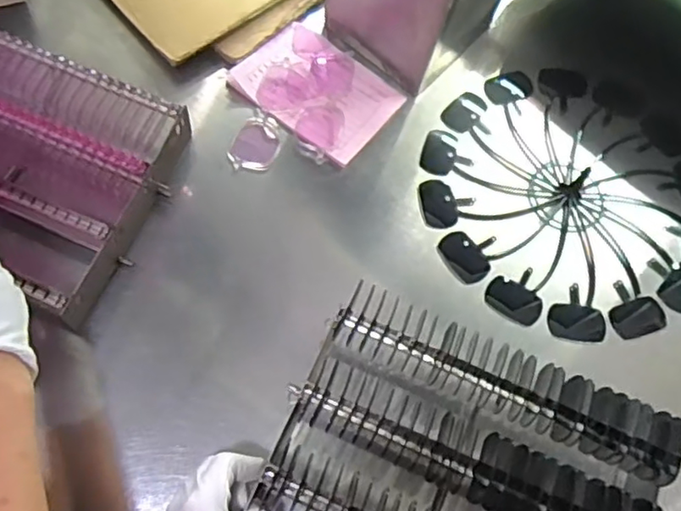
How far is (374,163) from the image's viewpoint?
695 mm

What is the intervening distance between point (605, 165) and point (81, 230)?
1.888 ft

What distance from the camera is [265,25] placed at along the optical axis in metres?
0.735

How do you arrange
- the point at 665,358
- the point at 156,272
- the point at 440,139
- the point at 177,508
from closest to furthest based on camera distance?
1. the point at 177,508
2. the point at 665,358
3. the point at 440,139
4. the point at 156,272

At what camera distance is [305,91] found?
71.2cm

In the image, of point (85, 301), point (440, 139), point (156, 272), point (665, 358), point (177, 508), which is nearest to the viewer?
point (177, 508)

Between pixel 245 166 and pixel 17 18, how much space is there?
0.356m

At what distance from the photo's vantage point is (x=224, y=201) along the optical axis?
726 millimetres

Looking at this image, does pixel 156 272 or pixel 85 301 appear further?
pixel 156 272

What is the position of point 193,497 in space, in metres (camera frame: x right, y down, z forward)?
(-0.114, 0.186, 0.464)

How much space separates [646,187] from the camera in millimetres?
718

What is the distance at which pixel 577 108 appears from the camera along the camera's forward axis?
2.475 ft

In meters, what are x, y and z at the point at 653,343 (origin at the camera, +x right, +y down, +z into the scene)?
(0.319, 0.090, 0.647)

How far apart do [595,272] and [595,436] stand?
205 mm

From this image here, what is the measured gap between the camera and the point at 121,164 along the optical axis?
0.585 metres

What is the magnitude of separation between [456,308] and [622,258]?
0.196 m

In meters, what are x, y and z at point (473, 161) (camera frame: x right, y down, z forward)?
(0.151, -0.109, 0.714)

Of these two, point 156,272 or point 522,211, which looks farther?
point 156,272

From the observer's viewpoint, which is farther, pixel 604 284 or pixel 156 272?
pixel 156 272

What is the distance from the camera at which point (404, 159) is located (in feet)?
2.301

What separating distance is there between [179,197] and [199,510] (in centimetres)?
33.8

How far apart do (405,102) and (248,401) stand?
1.089 m

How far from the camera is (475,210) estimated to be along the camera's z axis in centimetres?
68.7
